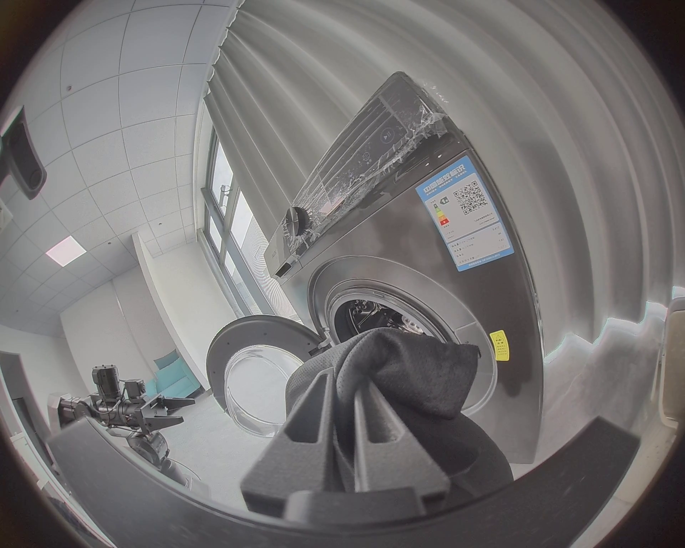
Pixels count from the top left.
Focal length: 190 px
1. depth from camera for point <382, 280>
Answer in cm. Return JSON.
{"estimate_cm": 29.4}
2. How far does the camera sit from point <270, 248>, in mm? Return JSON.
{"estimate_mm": 505}
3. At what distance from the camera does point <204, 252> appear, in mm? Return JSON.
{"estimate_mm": 3249}
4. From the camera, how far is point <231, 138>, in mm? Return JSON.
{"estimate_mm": 1039}
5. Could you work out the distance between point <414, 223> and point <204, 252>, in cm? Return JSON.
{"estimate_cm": 423.2}
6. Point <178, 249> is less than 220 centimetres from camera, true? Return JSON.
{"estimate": false}
